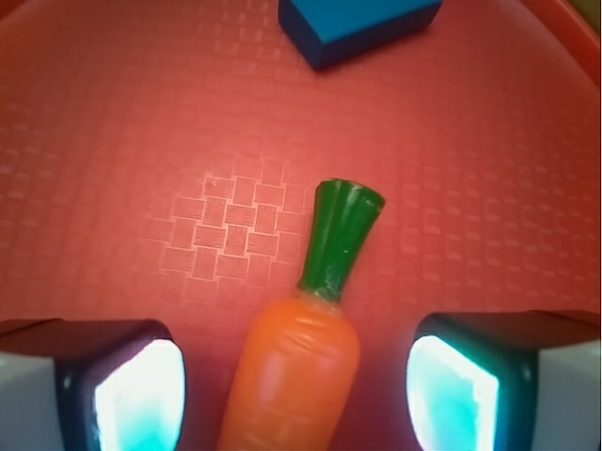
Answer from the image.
[request] What distance separates pixel (97,257) from pixel (291,139) (millimetres)? Digits only.
[reply] 74
[request] When you look at this photo, can you tell me which of the two, pixel (326,287) or pixel (118,199), is positioned farther away from the camera that took it?
[reply] pixel (118,199)
[request] Give the pixel coordinates of a blue block.
[reply] (357,24)
